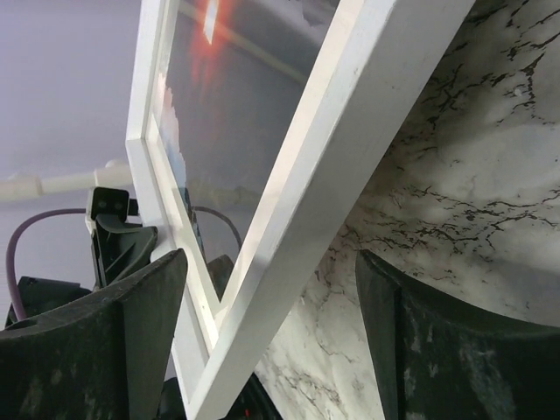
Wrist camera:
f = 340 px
[request] Please estimate how far the surface at (402,192) lies from the surface at (17,18).
Options: 796 mm | 494 mm
[reply] 796 mm
[request] Please estimate how far the surface at (168,80) lies from the surface at (282,283).
Options: 271 mm | 605 mm | 405 mm
[reply] 271 mm
[request] Please estimate how far the surface at (373,404) lies from the surface at (66,301).
Options: 330 mm | 134 mm | 210 mm
[reply] 330 mm
[request] Which of the two, the surface at (402,192) or the surface at (168,80), is further from the camera?
Options: the surface at (168,80) | the surface at (402,192)
[reply] the surface at (168,80)
[request] Of the surface at (282,283) and the surface at (154,377), which lies nearer to the camera?
Options: the surface at (282,283) | the surface at (154,377)
[reply] the surface at (154,377)
[request] From the camera's point of view, how much farther is the surface at (66,301) than the surface at (373,404)?
Options: 148 mm | 40 mm | 76 mm
[reply] 148 mm
